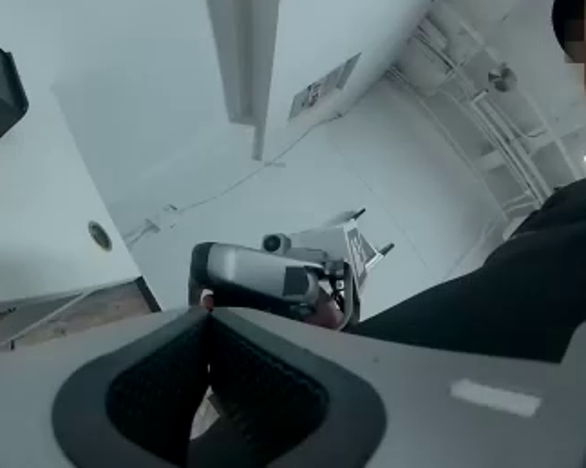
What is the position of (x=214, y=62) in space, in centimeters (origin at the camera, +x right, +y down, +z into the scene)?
(-27.3, -66.7, 89.5)

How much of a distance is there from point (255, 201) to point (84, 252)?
172.7 centimetres

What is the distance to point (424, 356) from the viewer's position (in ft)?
0.255

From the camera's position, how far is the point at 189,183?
1780 millimetres

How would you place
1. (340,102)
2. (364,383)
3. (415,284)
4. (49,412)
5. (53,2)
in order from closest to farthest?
(49,412) → (364,383) → (53,2) → (340,102) → (415,284)

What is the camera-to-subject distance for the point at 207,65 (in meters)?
0.887

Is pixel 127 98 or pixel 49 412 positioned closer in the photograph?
pixel 49 412

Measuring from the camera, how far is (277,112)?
1375mm

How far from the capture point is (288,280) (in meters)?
0.179

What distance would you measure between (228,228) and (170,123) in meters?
1.033

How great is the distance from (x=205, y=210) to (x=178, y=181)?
347mm

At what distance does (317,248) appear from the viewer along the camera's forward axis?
0.249 meters

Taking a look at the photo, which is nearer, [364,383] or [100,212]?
[364,383]

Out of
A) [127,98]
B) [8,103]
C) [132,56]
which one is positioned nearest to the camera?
[8,103]

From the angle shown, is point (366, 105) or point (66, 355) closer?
point (66, 355)

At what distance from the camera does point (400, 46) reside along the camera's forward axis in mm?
1824

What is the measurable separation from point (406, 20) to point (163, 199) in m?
2.022

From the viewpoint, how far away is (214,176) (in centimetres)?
187.4

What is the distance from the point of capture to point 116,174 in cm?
112.2

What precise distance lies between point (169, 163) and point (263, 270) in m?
1.449

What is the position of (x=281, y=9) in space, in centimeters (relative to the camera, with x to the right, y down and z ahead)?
(0.9, -65.4, 65.6)

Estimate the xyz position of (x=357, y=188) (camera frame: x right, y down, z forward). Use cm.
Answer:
(51.3, -34.5, 221.8)

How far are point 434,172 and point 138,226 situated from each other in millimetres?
2470
